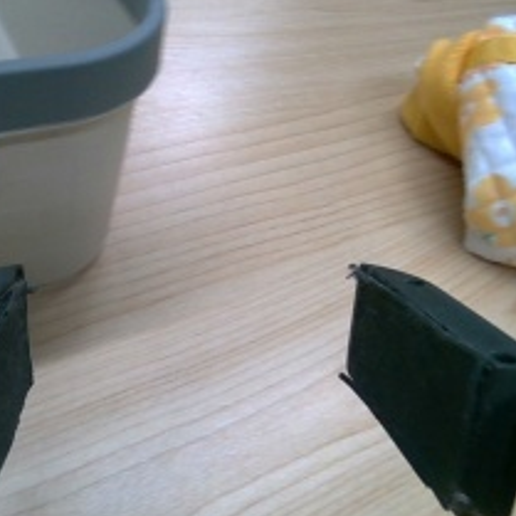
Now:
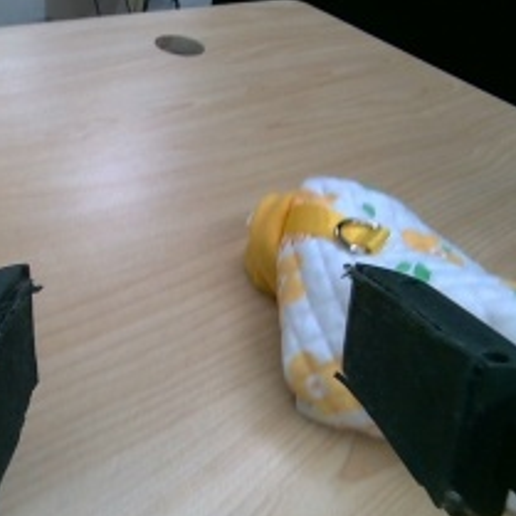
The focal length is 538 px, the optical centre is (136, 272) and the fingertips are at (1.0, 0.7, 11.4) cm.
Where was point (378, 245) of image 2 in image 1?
out of view
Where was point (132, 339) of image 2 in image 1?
[289, 167]
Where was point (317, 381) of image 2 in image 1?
[504, 207]
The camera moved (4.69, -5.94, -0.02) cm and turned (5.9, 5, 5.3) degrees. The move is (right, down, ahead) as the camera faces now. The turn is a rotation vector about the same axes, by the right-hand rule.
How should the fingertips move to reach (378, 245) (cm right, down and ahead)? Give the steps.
In image 1: out of view, so can't triangulate
Estimated depth ≈ 22.8 cm
Right of the camera = (x - centre x) * depth / focal length = (378 - 136) * 22.8 / 538 = 10.3 cm
Down from the camera = (y - centre y) * depth / focal length = (245 - 272) * 22.8 / 538 = -1.1 cm
Offset = (right, down, depth) - fingertips = (10.3, -1.1, 22.8) - (1.0, 0.7, 11.4) = (9.3, -1.8, 11.4) cm
Would the fingertips close on that exact spot? no
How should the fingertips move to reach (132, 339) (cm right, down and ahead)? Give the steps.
In image 1: (289, 167)
Lens distortion: small
With the camera's turn undone = (289, 167) rotated by (-5.9, -5, -5.3) degrees = (230, 214)
Disparity in y = 214 - 339 = -125 px
Pixels from centre = 214 - 272 = -58 px
Depth = (focal length * move down - pixels from centre * move ahead) / disparity = (538 * (-5.94) - (-58) * (-0.02)) / (-125) = (-3195.72 - 1.16) / (-125) = -3196.88 / (-125) = 25.6 cm
Right of the camera = (x - centre x) * depth / focal length = (132 - 136) * 25.6 / 538 = -0.2 cm
Down from the camera = (y - centre y) * depth / focal length = (339 - 272) * 25.6 / 538 = 3.2 cm
Offset = (right, down, depth) - fingertips = (-0.2, 3.2, 25.6) - (1.0, 0.7, 11.4) = (-1.2, 2.5, 14.2) cm
Would the fingertips close on that exact spot? no
